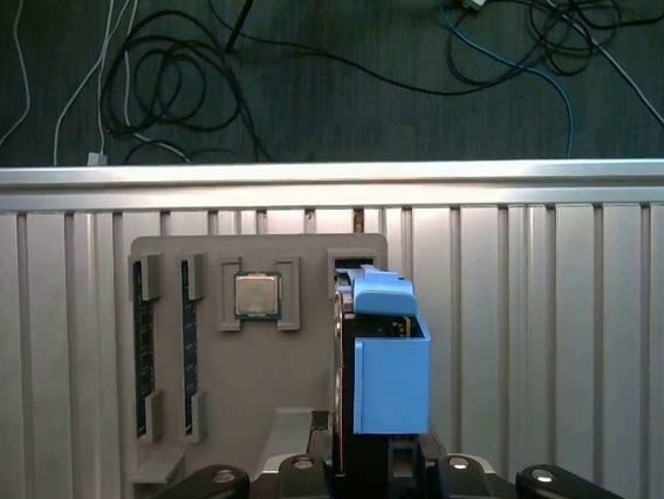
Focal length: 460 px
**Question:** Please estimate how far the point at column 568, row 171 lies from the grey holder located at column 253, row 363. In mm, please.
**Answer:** Somewhere around 303 millimeters.

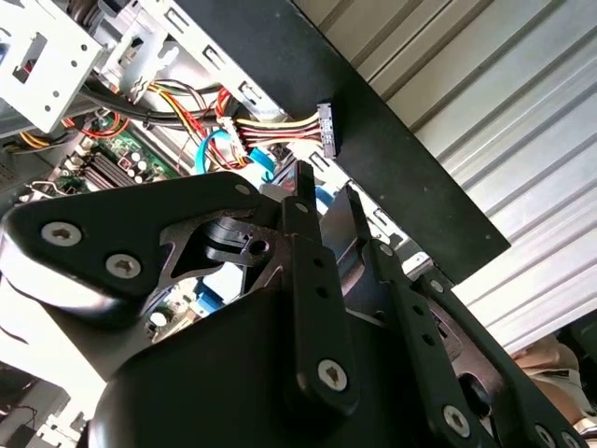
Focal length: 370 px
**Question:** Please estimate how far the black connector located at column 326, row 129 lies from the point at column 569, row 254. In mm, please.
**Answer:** Somewhere around 359 millimeters.

